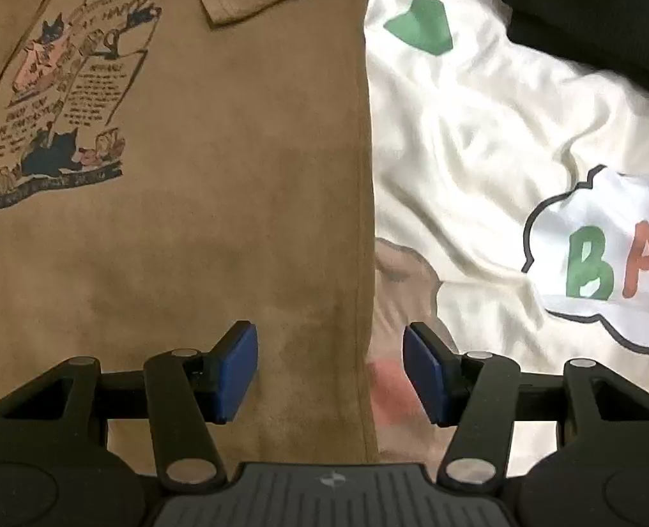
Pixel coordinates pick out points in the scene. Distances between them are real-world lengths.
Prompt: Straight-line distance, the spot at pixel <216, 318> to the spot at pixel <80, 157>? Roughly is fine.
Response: Approx. 19 cm

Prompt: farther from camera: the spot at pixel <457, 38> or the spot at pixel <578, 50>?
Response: The spot at pixel <457, 38>

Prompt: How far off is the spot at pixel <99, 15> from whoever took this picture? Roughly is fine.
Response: Approx. 40 cm

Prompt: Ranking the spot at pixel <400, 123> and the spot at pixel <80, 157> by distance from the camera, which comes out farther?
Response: The spot at pixel <80, 157>

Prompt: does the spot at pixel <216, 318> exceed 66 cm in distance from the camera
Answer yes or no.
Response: No

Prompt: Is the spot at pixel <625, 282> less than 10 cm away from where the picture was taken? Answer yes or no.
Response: No

